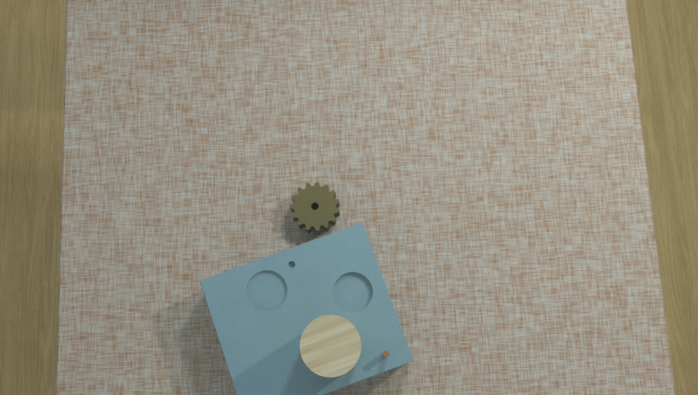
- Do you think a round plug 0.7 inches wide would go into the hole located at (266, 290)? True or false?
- True.
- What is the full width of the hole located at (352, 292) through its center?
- About 1.4 inches.
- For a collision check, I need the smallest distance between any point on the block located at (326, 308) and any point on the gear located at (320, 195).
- About 0.4 inches.
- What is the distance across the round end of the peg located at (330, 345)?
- About 2.0 inches.
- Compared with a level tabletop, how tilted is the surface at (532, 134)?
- About 0°.
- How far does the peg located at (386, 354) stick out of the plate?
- About 0.7 inches.
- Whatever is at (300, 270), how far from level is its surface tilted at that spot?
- About 0°.
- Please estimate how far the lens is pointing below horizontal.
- About 79°.
